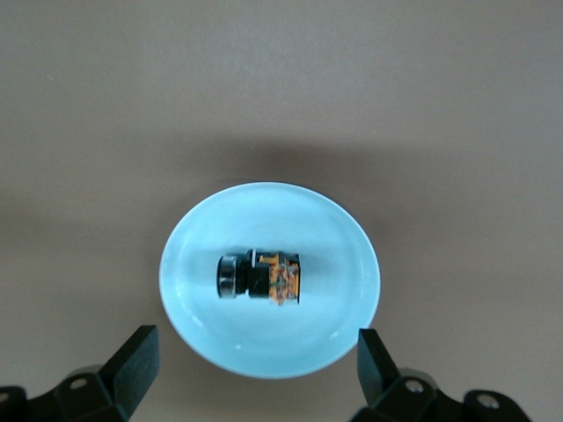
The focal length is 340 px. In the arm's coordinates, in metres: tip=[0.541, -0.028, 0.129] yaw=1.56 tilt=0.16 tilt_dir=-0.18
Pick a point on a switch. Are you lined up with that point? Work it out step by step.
Switch: at (261, 277)
Going straight down, the gripper lands at: (273, 240)
Offset right in the picture ≈ -0.008 m
Offset up in the picture ≈ -0.021 m
Picture right, in the arm's axes = (cos(yaw), sin(yaw)) = (cos(1.56), sin(1.56)) = (0.011, 1.000)
Picture up, in the arm's axes = (-sin(yaw), cos(yaw)) = (-1.000, 0.011)
Move = offset right * picture right + offset up * picture up = -0.008 * (0.011, 1.000) + (-0.021) * (-1.000, 0.011) = (0.021, -0.008) m
Target = tip + move = (0.541, -0.028) + (0.021, -0.008) = (0.562, -0.036) m
Length of the move = sqrt(0.021^2 + (-0.008)^2) = 0.022 m
Lined up (within 0.02 m)? 0.022 >= 0.02, so no
